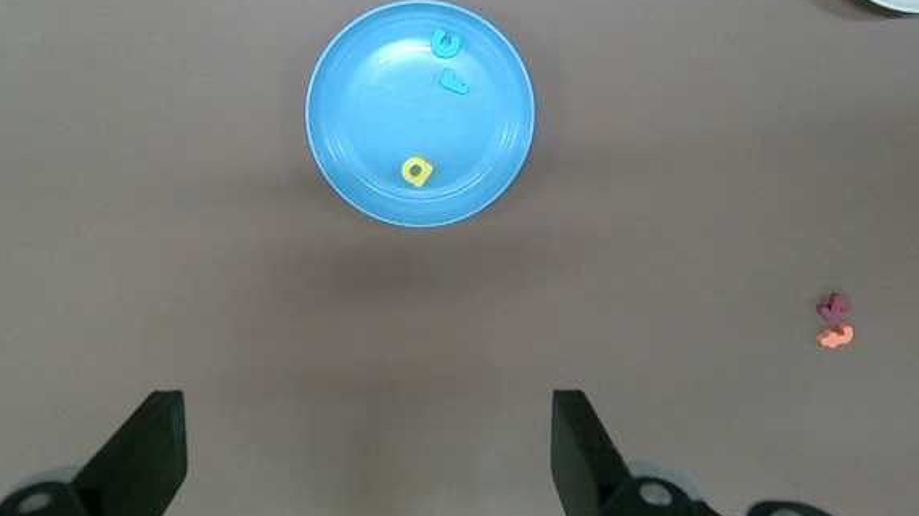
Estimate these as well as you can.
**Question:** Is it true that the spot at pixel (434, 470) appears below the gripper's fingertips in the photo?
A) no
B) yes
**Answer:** B

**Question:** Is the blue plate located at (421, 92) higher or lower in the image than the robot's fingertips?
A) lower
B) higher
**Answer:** B

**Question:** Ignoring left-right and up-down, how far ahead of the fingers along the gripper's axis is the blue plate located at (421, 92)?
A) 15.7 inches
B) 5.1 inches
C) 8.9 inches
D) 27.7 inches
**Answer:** A

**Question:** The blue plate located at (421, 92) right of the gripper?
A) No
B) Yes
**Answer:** B

